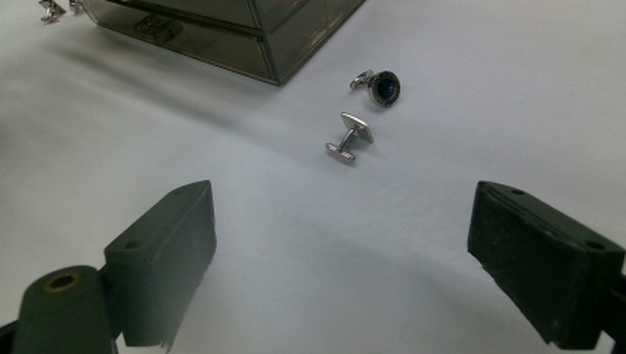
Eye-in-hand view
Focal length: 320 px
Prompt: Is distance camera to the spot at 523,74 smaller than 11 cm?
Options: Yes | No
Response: No

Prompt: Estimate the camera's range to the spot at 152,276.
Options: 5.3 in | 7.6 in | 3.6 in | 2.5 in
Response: 2.5 in

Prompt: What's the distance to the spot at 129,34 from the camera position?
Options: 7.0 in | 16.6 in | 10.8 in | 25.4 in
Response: 10.8 in

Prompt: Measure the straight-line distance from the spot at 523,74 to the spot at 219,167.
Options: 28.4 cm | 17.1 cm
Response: 17.1 cm

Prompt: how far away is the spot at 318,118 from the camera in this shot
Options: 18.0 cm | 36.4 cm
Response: 18.0 cm

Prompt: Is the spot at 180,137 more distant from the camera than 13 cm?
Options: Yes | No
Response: Yes

